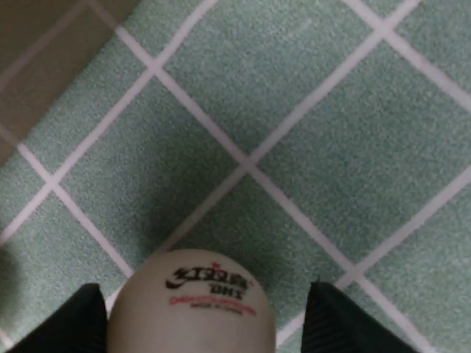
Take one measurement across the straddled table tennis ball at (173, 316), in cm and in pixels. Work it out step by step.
Actual size ≈ 3.7 cm
Endpoints: (110, 316), (273, 316)
Size in the image = 273 - 110 = 163 px
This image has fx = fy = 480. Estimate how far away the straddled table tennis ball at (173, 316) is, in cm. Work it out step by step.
Depth = focal length * actual size / size in the image = 480 * 3.7 / 163 = 10.9 cm
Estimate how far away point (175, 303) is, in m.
0.101
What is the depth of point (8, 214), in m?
0.154
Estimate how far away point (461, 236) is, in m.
0.117
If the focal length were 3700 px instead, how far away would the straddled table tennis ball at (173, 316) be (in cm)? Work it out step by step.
Depth = focal length * actual size / size in the image = 3700 * 3.7 / 163 = 84.0 cm
